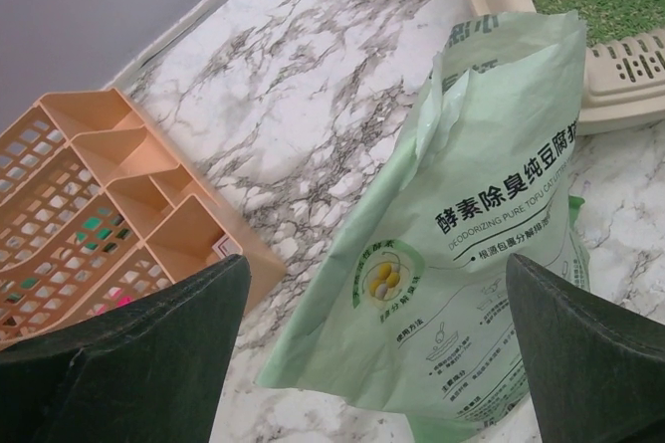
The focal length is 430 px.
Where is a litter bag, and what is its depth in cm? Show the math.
Position in the image: (397, 340)
Edge pixels: (378, 409), (585, 40)
Span in the image = sqrt((585 - 378)^2 + (409 - 40)^2) = 423 px
Physical span: about 23.1 cm
Depth = focal length * physical span / span in the image = 430 * 23.1 / 423 = 23.5 cm
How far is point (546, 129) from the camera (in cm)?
22.1
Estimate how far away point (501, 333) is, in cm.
27.7
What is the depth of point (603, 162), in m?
0.412
